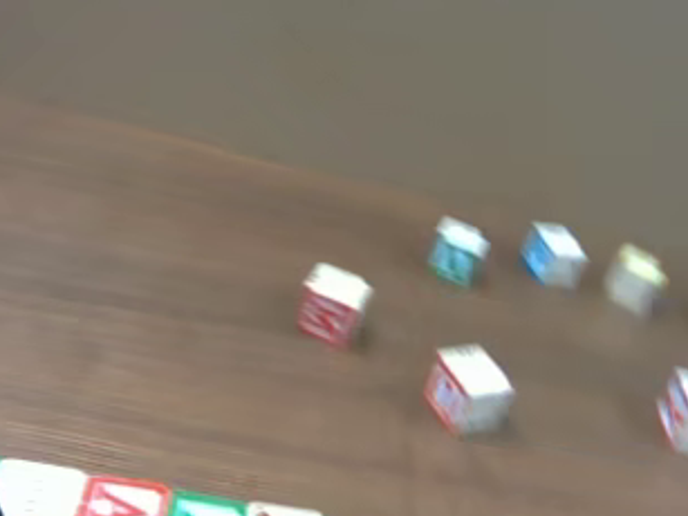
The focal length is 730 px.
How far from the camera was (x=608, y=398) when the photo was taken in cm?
44.5

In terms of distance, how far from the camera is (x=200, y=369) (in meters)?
0.374

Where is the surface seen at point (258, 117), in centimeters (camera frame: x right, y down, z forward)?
(-6.9, -11.4, 60.1)

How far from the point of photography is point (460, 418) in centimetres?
37.6

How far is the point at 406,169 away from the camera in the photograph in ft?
2.037

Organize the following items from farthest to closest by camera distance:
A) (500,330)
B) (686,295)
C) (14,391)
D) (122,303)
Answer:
(686,295)
(500,330)
(122,303)
(14,391)

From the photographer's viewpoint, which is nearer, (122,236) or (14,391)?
(14,391)

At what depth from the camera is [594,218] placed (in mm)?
642

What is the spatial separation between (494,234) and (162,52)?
30.3cm

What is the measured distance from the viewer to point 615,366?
47.7 centimetres

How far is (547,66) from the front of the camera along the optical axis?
1.888 feet

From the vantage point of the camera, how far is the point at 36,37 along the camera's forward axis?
57.4 cm

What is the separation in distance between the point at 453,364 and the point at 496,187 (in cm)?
28.2

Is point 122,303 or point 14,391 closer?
point 14,391

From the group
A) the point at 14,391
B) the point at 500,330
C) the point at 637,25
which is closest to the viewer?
the point at 14,391

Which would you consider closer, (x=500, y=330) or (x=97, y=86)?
(x=500, y=330)

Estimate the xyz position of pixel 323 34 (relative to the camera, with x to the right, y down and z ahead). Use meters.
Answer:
(-0.015, -0.172, 0.567)

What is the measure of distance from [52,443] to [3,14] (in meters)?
0.392

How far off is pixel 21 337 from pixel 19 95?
1.015 feet

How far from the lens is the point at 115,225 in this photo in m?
0.468

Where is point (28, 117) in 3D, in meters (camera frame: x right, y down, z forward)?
(-0.242, -0.107, 0.566)

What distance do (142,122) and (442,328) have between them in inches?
12.24

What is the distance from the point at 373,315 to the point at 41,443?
21.2 centimetres
